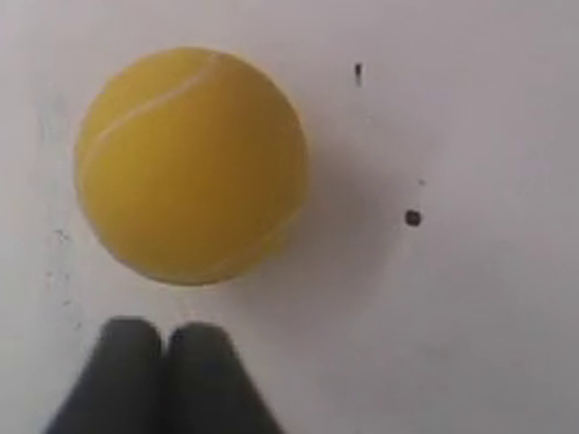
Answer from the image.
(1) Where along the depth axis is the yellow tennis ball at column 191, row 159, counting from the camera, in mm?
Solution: 251
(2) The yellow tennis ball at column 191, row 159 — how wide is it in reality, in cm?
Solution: 5.7
